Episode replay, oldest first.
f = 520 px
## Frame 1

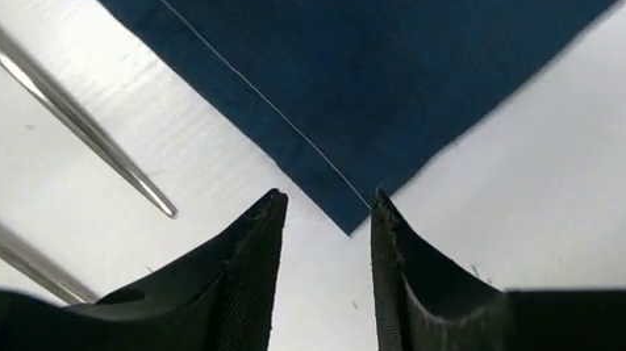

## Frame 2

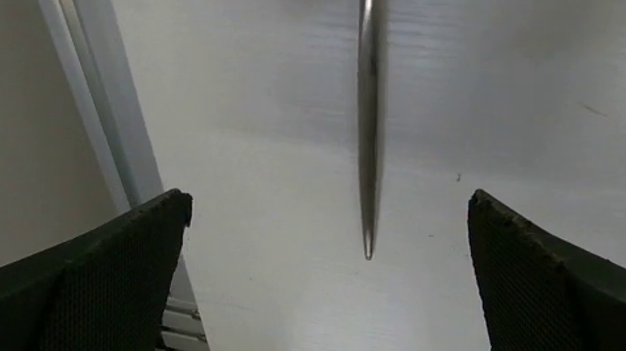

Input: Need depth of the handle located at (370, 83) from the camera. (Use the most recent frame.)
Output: 18.6 centimeters
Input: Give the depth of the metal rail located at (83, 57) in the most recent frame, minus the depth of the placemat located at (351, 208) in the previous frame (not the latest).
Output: -4.5 centimeters
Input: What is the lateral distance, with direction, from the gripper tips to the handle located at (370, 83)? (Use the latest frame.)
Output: Right: 1.5 centimeters
